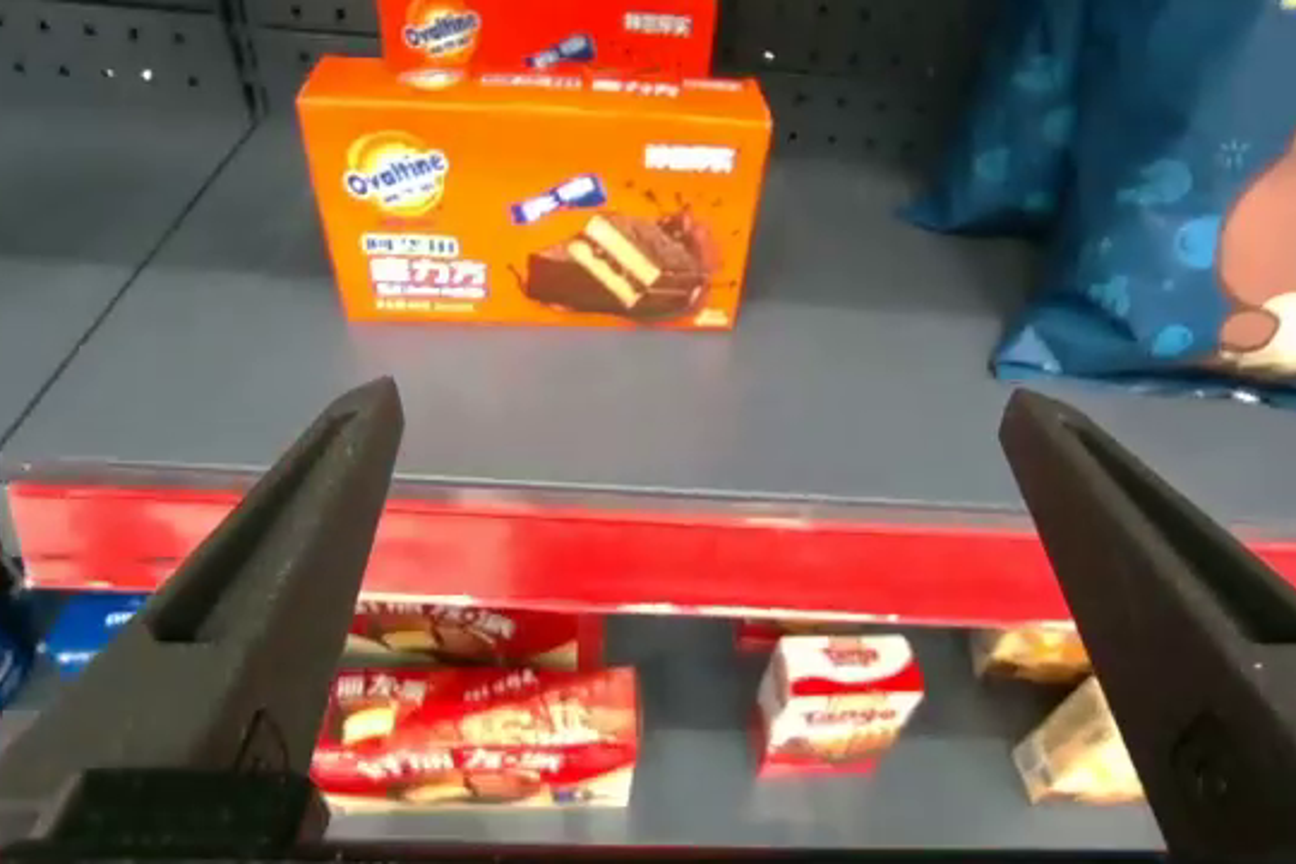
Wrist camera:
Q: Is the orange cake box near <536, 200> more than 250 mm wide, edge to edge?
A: no
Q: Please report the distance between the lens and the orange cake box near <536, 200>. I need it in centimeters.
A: approx. 32.4 cm
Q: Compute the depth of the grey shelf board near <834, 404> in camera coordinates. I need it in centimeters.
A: approx. 34.2 cm
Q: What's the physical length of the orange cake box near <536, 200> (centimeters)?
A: approx. 18.1 cm
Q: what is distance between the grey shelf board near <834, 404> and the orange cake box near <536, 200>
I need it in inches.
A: approx. 6.1 in
